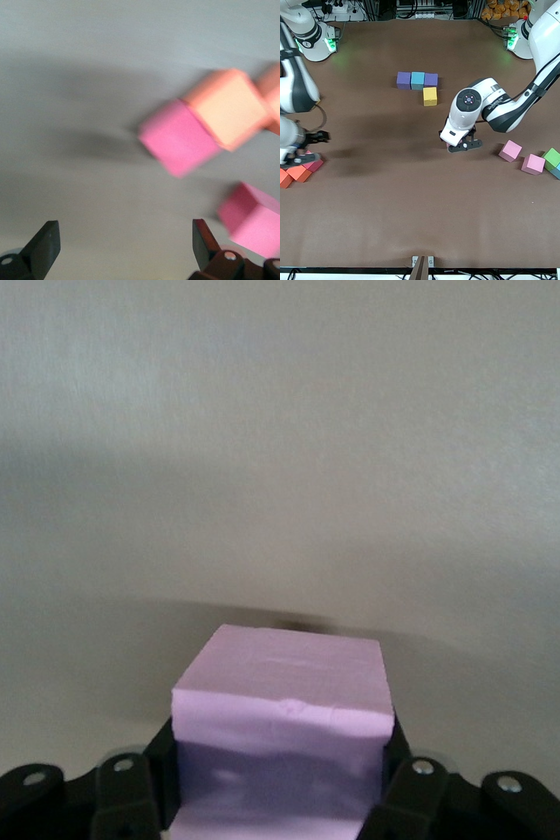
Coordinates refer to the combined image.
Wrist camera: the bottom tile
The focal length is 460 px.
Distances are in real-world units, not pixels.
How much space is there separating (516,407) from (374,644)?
120mm

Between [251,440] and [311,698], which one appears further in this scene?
[251,440]

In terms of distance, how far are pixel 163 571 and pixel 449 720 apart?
157mm

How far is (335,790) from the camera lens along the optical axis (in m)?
0.13

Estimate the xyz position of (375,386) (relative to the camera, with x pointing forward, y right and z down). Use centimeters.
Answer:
(19.4, 4.1, -7.5)

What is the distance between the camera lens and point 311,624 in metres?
0.21

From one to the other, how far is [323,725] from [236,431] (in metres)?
0.13

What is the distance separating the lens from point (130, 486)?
21.1 cm

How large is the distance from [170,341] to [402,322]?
9.9 cm

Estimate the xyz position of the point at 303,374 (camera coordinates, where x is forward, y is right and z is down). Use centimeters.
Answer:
(19.6, 1.1, -8.0)

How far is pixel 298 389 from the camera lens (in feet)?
0.65

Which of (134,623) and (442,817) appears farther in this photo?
(134,623)

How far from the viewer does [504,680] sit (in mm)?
212

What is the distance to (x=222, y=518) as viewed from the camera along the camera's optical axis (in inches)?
8.27

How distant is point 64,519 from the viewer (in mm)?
216

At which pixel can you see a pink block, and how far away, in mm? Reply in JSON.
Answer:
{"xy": [282, 683], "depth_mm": 133}

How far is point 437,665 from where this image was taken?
21.3cm

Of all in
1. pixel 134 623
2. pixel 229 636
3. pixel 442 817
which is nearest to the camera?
pixel 442 817
